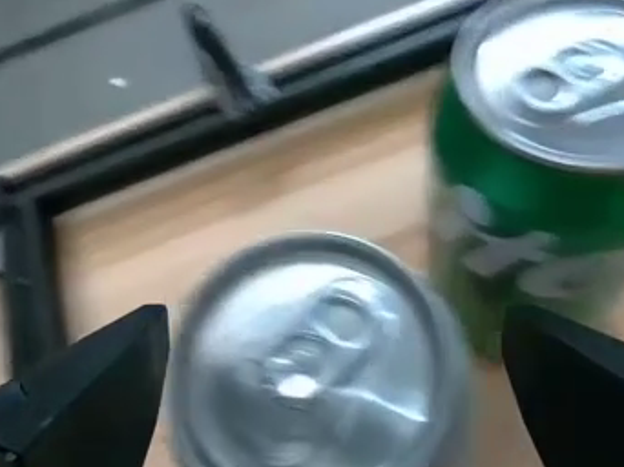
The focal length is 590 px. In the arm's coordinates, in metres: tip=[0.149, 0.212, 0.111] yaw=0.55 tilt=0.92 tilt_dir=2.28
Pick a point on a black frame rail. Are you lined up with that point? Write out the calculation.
Black frame rail: pixel (10, 207)
Where the gripper would land if it went straight down: (341, 332)
Error right in the picture ~ -0.160 m
Error up in the picture ~ 0.110 m
Picture right, in the arm's axes = (cos(yaw), sin(yaw)) = (cos(0.55), sin(0.55)) = (0.853, 0.523)
Picture up, in the arm's axes = (-sin(yaw), cos(yaw)) = (-0.523, 0.853)
Move = error right * picture right + error up * picture up = -0.160 * (0.853, 0.523) + 0.110 * (-0.523, 0.853) = (-0.194, 0.010) m
New position = tip + move = (0.149, 0.212) + (-0.194, 0.010) = (-0.045, 0.222) m
Distance to move = sqrt((-0.194)**2 + 0.010**2) = 0.194 m
Lined up (within 0.02 m)? 0.194 >= 0.02, so no
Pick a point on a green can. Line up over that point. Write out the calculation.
Green can: pixel (584, 117)
Where the gripper would land if it went straight down: (341, 332)
Error right in the picture ~ 0.051 m
Error up in the picture ~ 0.039 m
Picture right, in the arm's axes = (cos(yaw), sin(yaw)) = (cos(0.55), sin(0.55)) = (0.853, 0.523)
Picture up, in the arm's axes = (-sin(yaw), cos(yaw)) = (-0.523, 0.853)
Move = error right * picture right + error up * picture up = 0.051 * (0.853, 0.523) + 0.039 * (-0.523, 0.853) = (0.023, 0.060) m
New position = tip + move = (0.149, 0.212) + (0.023, 0.060) = (0.172, 0.272) m
Distance to move = sqrt(0.023**2 + 0.060**2) = 0.064 m
Lined up before moving (within 0.02 m)? 0.064 >= 0.02, so no
